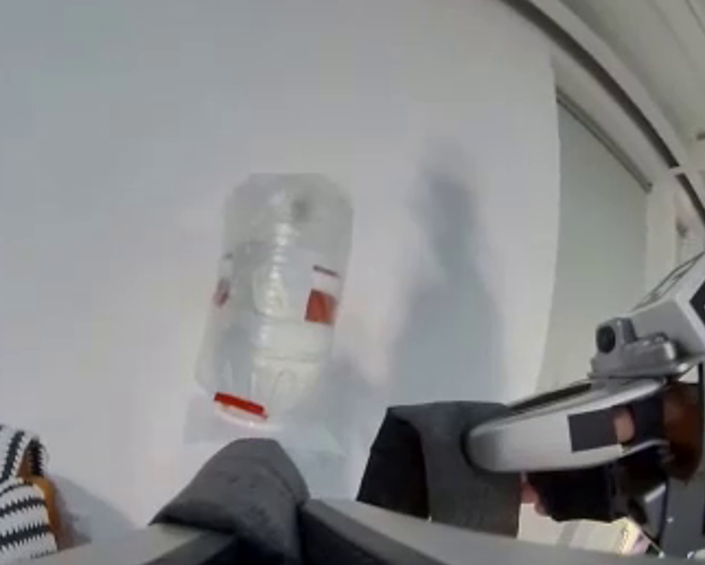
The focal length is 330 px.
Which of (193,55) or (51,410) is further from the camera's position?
(193,55)

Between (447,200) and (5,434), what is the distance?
4.569 ft

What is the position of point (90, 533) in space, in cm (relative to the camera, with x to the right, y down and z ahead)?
(-65.8, 65.5, 52.5)

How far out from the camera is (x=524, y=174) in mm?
1236

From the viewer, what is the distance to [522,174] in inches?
48.44

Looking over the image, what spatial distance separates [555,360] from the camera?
1.262 metres

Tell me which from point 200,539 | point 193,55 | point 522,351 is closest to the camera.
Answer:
point 200,539

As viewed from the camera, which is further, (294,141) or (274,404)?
(294,141)

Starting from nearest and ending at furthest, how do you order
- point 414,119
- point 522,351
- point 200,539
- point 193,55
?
point 200,539
point 193,55
point 414,119
point 522,351

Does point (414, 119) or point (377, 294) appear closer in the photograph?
point (377, 294)

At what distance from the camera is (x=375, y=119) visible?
967 mm

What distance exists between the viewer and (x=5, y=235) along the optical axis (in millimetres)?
520

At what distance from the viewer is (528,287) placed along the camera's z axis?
120.2 centimetres

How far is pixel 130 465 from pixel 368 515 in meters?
0.836

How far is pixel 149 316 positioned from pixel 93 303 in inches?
5.64

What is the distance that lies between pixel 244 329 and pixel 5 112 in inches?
34.39

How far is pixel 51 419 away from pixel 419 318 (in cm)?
103.1

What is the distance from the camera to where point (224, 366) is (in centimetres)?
53.1

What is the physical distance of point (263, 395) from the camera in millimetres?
535

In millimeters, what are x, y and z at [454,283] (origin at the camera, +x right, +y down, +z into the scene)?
(312, 0, 1040)

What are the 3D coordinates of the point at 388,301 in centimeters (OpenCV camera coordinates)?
(10.1, 5.0, 93.8)

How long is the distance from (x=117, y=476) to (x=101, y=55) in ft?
3.692

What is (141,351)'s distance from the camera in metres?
0.649
